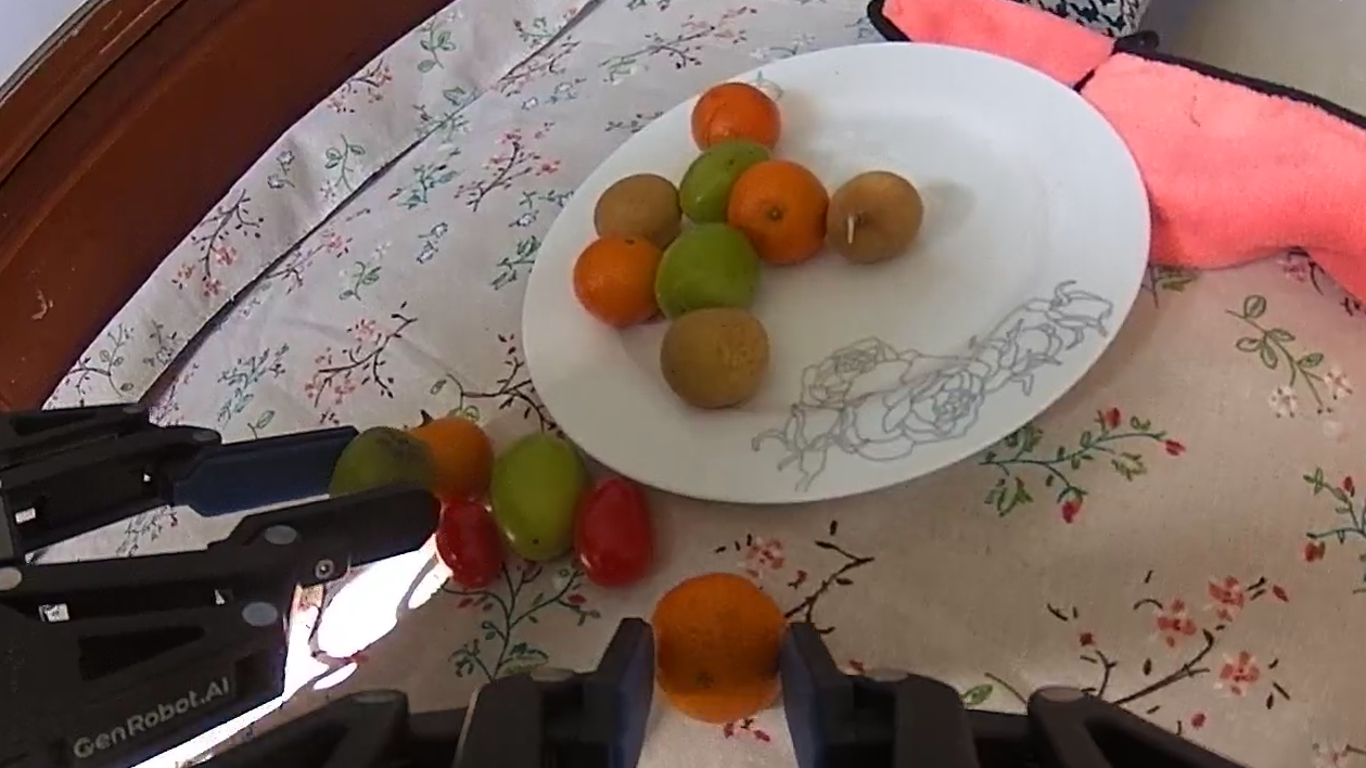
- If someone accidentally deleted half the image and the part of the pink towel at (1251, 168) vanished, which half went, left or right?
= right
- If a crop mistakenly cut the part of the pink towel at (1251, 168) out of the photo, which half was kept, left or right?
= left
